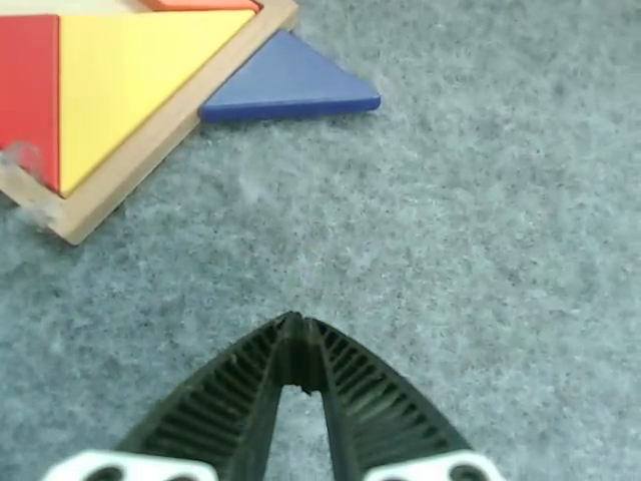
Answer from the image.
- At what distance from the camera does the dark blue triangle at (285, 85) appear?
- 16.8 cm
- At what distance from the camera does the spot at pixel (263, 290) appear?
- 15.2 cm
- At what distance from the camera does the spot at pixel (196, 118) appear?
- 16.2 cm
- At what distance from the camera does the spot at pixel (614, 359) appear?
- 16.2 cm
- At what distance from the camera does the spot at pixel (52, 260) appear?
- 14.6 cm
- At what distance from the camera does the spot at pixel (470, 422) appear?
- 15.0 cm
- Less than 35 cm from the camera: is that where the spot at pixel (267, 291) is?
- yes
